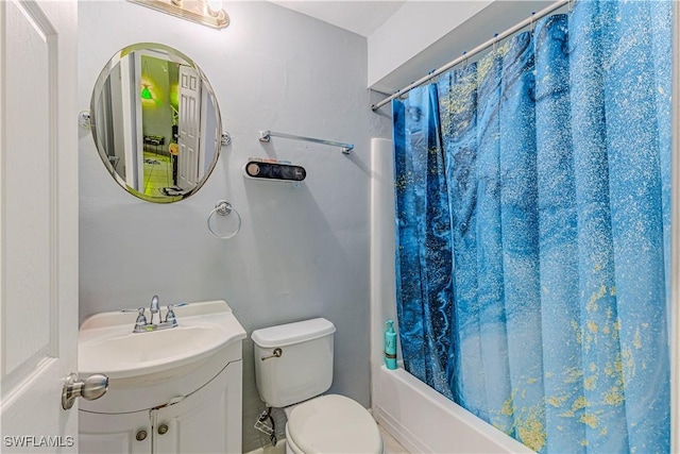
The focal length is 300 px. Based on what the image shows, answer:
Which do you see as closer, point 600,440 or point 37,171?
point 37,171

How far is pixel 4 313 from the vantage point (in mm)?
383

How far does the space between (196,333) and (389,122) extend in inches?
60.9

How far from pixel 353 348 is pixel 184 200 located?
47.6 inches

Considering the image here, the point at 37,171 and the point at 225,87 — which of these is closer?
the point at 37,171

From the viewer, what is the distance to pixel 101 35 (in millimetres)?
1187

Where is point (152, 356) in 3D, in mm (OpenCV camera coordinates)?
(-690, 477, 1121)

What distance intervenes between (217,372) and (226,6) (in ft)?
5.19

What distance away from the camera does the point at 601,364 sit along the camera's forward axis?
947 millimetres

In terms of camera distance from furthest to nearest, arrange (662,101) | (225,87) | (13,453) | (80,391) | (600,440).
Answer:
(225,87) → (600,440) → (662,101) → (80,391) → (13,453)

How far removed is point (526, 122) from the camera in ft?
3.73

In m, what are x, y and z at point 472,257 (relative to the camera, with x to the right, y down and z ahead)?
(0.58, 0.14, 1.34)

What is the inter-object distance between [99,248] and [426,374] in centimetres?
161

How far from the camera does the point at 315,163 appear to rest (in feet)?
5.37

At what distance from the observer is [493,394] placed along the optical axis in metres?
1.28

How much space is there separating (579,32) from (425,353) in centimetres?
148

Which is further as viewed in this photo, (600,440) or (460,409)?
(460,409)

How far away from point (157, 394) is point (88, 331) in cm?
42

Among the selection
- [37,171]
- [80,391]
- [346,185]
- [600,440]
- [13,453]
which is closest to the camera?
[13,453]

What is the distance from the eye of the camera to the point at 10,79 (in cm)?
40

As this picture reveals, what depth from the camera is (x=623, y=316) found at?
89 centimetres

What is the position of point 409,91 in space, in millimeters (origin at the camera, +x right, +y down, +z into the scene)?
(382, -740, 1672)

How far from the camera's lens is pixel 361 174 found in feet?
5.91
